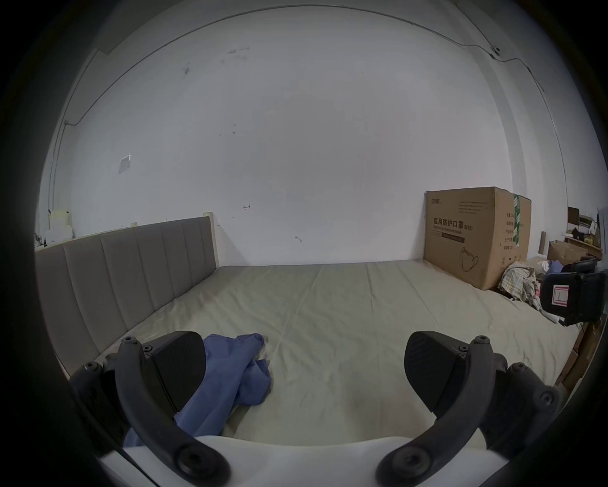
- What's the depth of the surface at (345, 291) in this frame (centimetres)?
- around 76.3 cm
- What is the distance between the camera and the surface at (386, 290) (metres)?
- around 0.736 m
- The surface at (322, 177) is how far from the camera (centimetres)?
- around 109.1 cm
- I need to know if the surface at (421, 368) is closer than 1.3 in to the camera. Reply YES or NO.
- NO
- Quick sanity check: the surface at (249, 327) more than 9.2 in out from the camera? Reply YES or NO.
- YES
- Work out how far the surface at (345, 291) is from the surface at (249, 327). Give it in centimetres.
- around 43.5 cm
